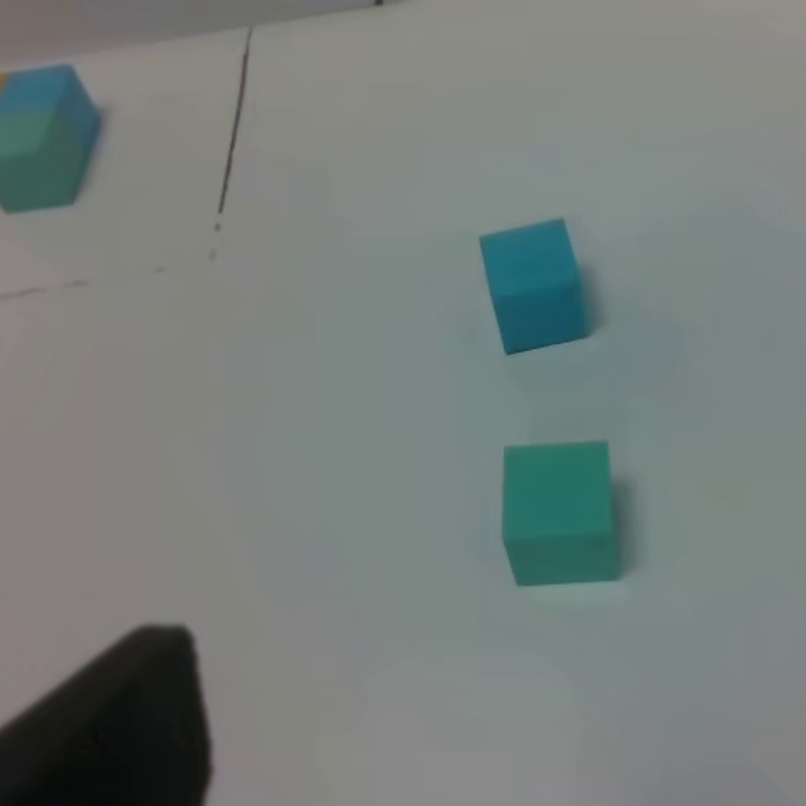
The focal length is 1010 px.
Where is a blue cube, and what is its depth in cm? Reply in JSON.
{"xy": [531, 282], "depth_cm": 44.1}
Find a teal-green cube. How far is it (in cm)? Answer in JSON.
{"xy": [563, 512], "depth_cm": 37.2}
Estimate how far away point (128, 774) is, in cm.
9.9
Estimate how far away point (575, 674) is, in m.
0.376
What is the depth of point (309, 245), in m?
0.542
